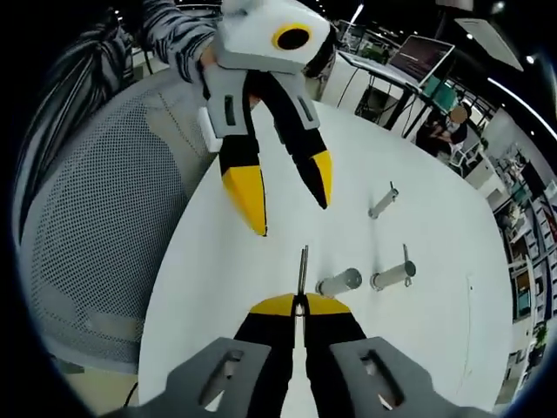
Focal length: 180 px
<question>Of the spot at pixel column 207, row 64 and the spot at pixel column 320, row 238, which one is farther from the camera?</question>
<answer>the spot at pixel column 320, row 238</answer>
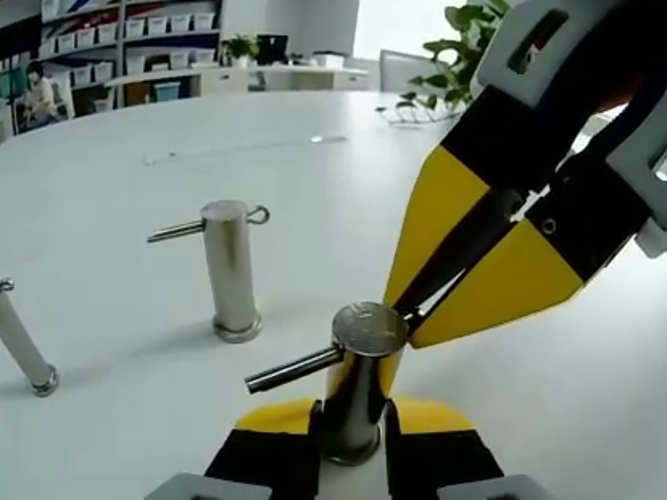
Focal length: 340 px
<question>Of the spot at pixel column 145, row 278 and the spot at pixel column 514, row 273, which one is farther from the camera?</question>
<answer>the spot at pixel column 145, row 278</answer>
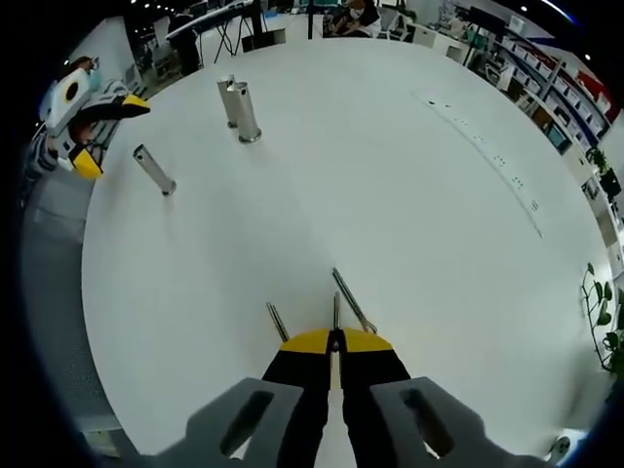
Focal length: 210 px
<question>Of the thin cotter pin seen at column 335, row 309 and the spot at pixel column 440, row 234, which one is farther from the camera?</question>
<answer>the spot at pixel column 440, row 234</answer>
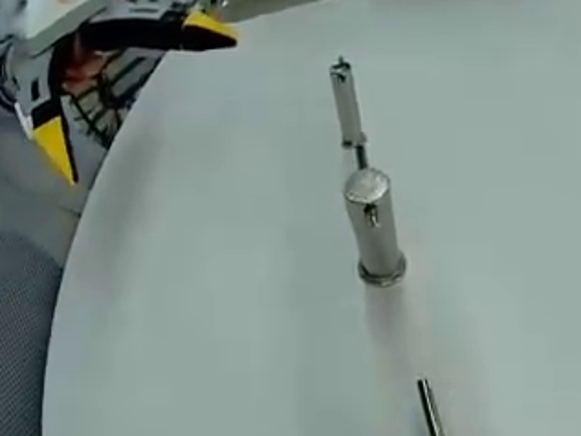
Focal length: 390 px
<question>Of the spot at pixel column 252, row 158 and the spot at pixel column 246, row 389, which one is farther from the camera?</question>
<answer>the spot at pixel column 252, row 158</answer>
